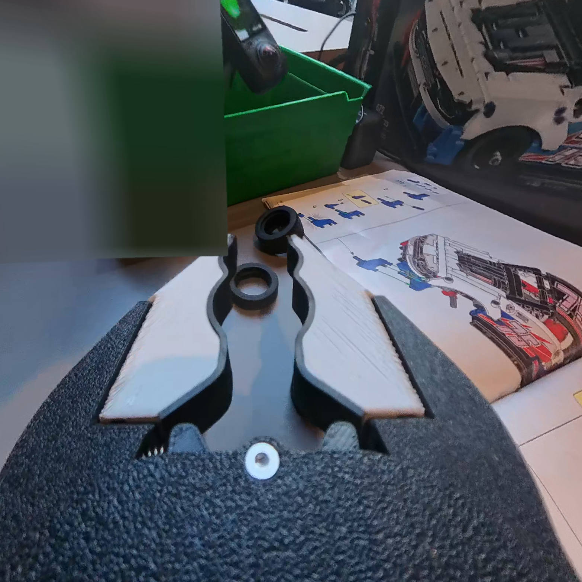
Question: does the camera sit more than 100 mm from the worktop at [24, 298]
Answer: Yes

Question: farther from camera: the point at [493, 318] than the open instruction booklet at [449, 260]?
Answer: No

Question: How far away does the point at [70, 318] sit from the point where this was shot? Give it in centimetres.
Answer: The point at [70, 318] sits about 22.7 cm away.

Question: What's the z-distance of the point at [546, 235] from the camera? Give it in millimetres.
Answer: Around 274 mm.

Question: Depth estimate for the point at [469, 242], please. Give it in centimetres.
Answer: I'd estimate 27.0 cm.

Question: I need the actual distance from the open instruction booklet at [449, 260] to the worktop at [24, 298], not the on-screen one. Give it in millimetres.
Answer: My estimate is 353 mm.

